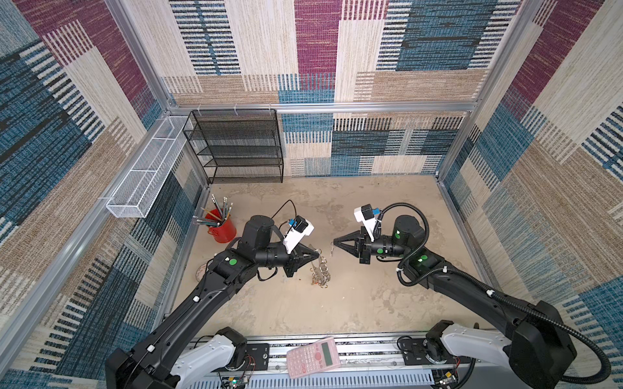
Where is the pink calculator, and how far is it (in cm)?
(322, 356), 73.9 cm
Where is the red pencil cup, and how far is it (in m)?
(222, 227), 0.919 m
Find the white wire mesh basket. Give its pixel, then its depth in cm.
(132, 197), 71.3 cm
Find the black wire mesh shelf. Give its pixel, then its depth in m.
(244, 146), 1.115 m
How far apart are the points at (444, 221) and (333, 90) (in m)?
0.721
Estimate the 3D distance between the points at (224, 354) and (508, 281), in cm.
93.2
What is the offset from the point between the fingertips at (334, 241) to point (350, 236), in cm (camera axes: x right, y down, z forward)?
4.4, -1.8, -2.0
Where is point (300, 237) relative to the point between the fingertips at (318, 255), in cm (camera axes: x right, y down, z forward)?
-4.7, -6.1, -7.2
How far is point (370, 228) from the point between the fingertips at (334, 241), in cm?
11.1
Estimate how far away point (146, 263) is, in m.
0.831
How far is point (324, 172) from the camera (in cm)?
125.9
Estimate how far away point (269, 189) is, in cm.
119.1
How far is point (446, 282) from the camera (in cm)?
53.5
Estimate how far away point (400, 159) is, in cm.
120.4
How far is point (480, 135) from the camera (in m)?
0.978
